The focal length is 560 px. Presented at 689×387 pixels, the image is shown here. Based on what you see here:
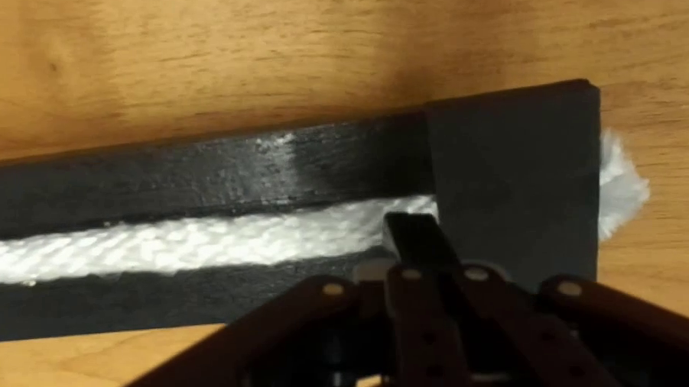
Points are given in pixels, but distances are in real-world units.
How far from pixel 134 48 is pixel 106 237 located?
0.08 meters

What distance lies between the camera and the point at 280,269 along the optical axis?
186 mm

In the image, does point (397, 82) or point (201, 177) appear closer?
point (201, 177)

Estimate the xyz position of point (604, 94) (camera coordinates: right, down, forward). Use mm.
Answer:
(98, -38, 219)

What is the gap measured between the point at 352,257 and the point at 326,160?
0.108ft

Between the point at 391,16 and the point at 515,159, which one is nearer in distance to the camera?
the point at 515,159

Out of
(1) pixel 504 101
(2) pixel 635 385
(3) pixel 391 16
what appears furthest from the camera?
(3) pixel 391 16

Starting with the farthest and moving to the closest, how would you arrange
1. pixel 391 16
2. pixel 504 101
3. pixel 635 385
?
1. pixel 391 16
2. pixel 504 101
3. pixel 635 385

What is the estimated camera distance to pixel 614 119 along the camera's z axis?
0.22m

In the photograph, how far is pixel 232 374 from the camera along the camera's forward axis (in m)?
0.09

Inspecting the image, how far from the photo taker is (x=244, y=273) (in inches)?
7.37

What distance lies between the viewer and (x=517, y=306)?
4.46 inches

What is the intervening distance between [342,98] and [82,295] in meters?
0.12

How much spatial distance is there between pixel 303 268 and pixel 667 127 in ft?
0.49

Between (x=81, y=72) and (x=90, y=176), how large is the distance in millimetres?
69

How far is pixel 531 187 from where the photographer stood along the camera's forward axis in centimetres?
17.6

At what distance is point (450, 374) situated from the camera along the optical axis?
8.9 centimetres

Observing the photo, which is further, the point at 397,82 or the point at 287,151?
the point at 397,82

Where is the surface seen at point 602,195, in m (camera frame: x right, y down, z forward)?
(0.079, 0.000, 0.177)

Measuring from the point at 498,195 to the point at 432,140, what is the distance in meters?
0.03

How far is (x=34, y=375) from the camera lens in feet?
0.93

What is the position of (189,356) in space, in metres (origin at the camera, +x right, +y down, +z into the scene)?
(-0.027, 0.029, 0.097)

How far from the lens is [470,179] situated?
6.93 inches
